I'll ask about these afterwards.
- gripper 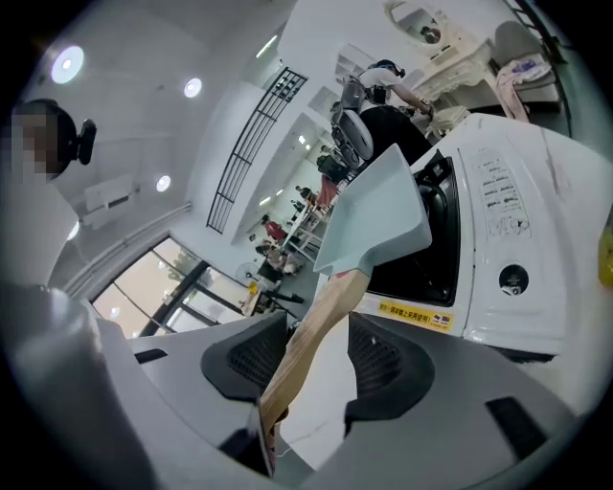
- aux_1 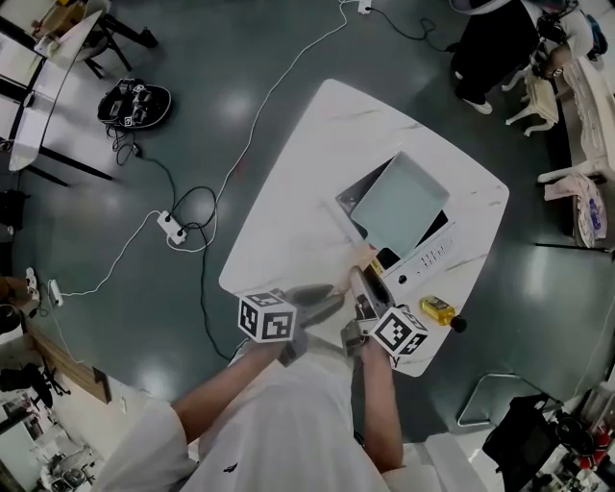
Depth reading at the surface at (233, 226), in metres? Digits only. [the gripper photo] 4.72
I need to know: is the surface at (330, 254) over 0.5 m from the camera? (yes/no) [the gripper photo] No
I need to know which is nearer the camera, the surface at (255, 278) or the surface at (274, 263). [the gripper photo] surface at (274, 263)
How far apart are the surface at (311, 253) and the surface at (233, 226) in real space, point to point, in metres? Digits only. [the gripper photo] 3.38
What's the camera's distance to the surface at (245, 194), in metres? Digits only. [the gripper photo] 4.16
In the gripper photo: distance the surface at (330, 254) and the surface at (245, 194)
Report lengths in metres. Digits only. 4.73
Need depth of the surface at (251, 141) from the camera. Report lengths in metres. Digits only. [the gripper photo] 3.38
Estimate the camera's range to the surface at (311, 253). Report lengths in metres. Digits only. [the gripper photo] 3.01
